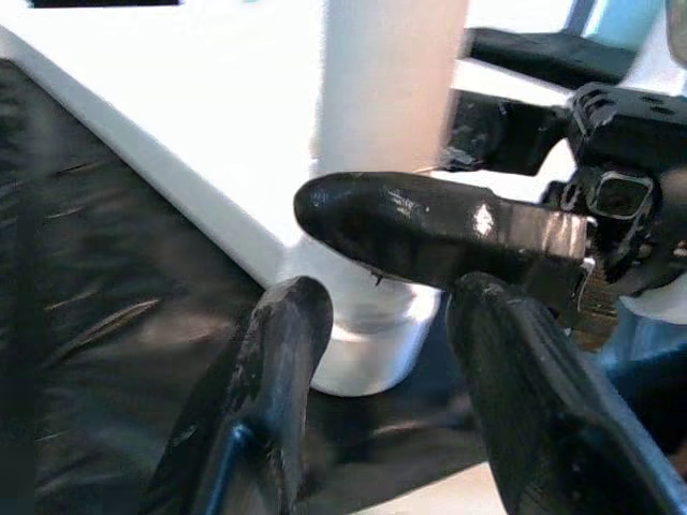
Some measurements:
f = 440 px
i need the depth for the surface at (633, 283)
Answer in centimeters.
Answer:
11.8
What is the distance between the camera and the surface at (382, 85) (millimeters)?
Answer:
105
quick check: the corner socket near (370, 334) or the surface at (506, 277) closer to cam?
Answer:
surface at (506, 277)
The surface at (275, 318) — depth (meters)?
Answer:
0.076
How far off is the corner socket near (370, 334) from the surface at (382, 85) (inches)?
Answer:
3.3
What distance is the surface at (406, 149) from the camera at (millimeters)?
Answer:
113
